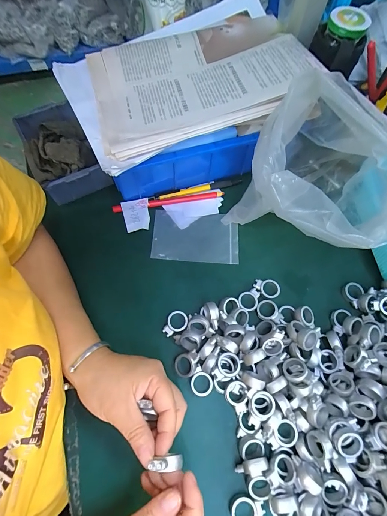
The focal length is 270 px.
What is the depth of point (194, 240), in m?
0.388
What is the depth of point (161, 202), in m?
0.405
